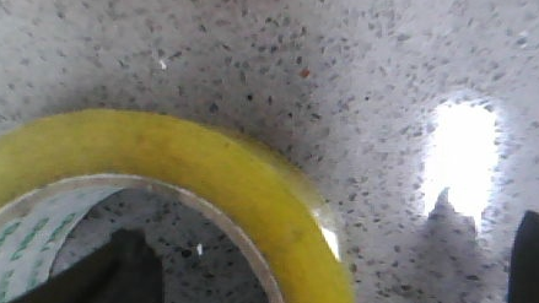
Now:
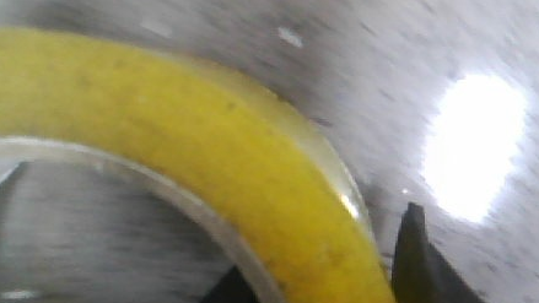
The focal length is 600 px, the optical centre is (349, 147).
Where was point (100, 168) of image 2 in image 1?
moved
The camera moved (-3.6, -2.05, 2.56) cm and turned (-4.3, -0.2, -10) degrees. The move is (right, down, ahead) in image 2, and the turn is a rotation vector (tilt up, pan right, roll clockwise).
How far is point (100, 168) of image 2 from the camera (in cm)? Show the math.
In image 1: it moved, so can't triangulate
Depth by eye: about 8.5 cm
